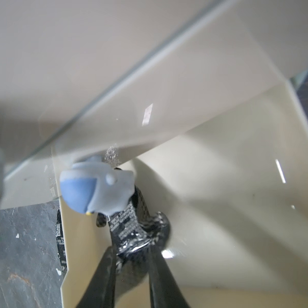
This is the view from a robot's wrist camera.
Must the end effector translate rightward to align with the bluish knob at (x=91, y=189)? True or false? false
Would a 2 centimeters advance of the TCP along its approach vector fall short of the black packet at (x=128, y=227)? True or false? true
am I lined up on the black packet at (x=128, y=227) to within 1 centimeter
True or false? false
